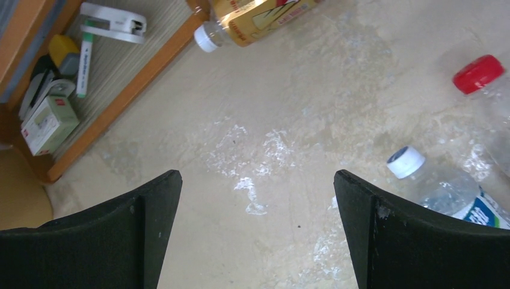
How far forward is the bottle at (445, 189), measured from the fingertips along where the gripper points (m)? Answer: 0.031 metres
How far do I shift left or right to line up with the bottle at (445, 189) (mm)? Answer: 165 millimetres right
